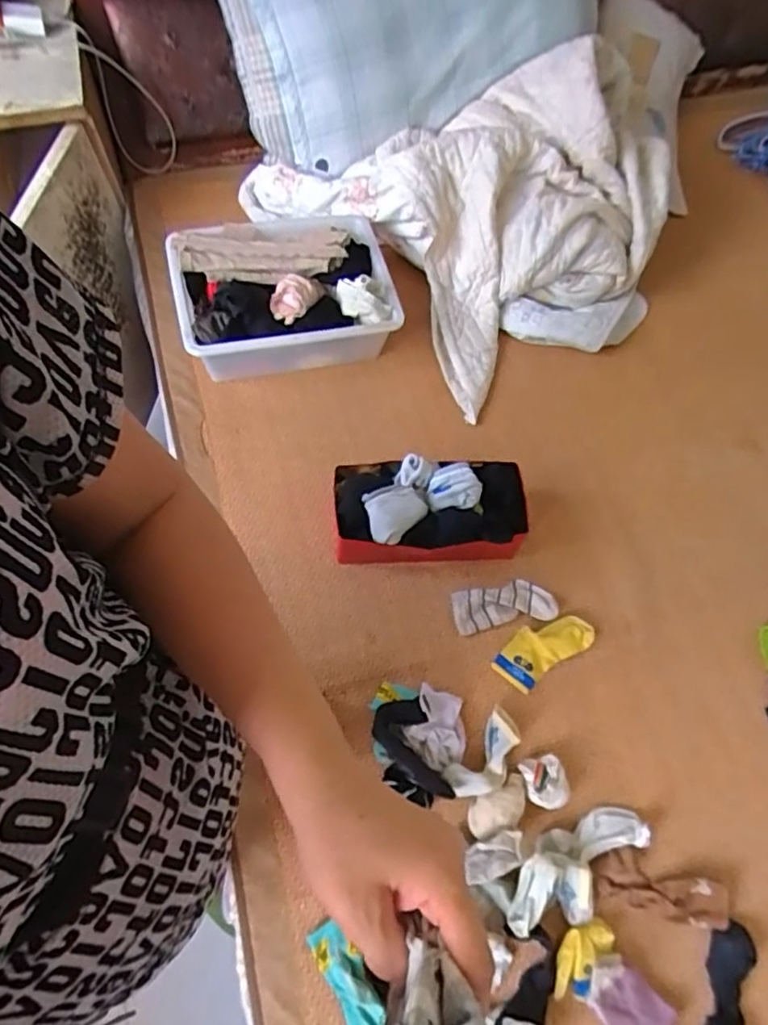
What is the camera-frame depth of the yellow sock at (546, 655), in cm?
91.6
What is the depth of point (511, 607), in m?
0.924
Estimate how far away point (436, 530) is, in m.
0.881
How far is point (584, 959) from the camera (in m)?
0.723
